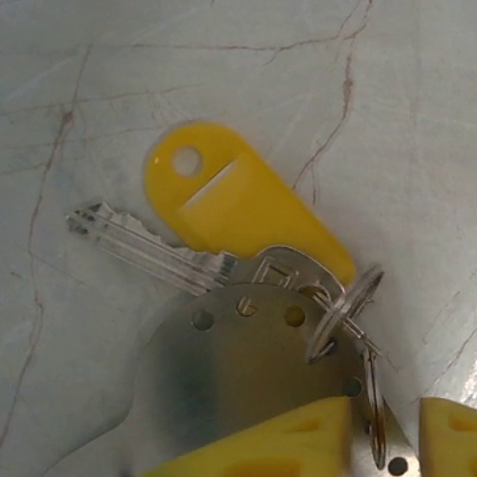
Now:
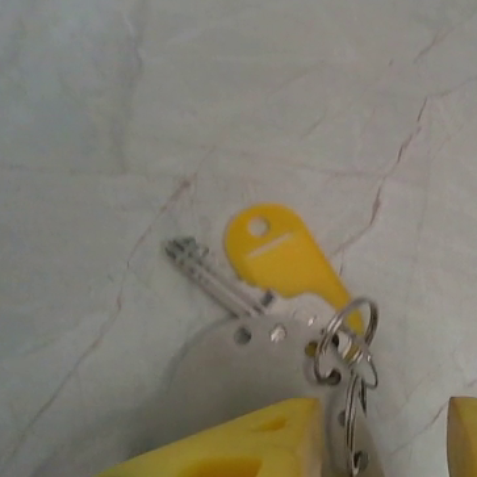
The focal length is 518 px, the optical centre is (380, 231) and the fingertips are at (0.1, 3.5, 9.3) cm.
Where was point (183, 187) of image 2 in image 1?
[65, 123]
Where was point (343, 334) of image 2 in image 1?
[336, 297]
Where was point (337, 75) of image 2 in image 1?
out of view
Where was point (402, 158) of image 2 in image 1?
out of view
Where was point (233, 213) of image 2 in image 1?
[147, 147]
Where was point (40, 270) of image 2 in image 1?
out of view
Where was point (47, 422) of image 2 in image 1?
[11, 456]
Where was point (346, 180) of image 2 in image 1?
[297, 55]
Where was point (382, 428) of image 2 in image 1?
[396, 379]
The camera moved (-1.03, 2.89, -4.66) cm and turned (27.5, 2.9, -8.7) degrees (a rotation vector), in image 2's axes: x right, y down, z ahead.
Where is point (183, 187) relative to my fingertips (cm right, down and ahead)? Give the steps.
Match in image 1: (65, 123)
Lens distortion: small
With the camera's turn undone = (65, 123) rotated by (-27.5, -2.9, 8.7) degrees = (31, 325)
Disparity in x = 31 - 183 = -152 px
Pixels from centre = 31 - 380 = -349 px
Depth = (focal length × move right - pixels from centre × move ahead) / disparity = (518 × (-1.03) - (-349) × (-4.66)) / (-152) = (-533.54 - 1626.34) / (-152) = -2159.88 / (-152) = 14.2 cm
Right of the camera = (x - centre x) × depth / focal length = (183 - 380) × 14.2 / 518 = -5.4 cm
Down from the camera = (y - centre y) × depth / focal length = (187 - 231) × 14.2 / 518 = -1.2 cm
Offset = (right, down, depth) - fingertips = (-5.4, -1.2, 14.2) - (0.1, 3.5, 9.3) = (-5.5, -4.7, 4.9) cm
Between the fingers? no
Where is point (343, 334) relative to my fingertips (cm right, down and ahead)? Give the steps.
Match in image 1: (336, 297)
Lens distortion: small
With the camera's turn undone = (336, 297) rotated by (-27.5, -2.9, 8.7) degrees = (264, 579)
Disparity in y = 579 - 334 = 245 px
Pixels from centre = 579 - 231 = 348 px
Depth = (focal length × move down - pixels from centre × move ahead) / disparity = (518 × 2.89 - 348 × (-4.66)) / 245 = (1497.02 - (-1621.68)) / 245 = 3118.7 / 245 = 12.7 cm
Right of the camera = (x - centre x) × depth / focal length = (343 - 380) × 12.7 / 518 = -0.9 cm
Down from the camera = (y - centre y) × depth / focal length = (334 - 231) × 12.7 / 518 = 2.5 cm
Offset = (right, down, depth) - fingertips = (-0.9, 2.5, 12.7) - (0.1, 3.5, 9.3) = (-1.0, -1.0, 3.4) cm
Between the fingers? no
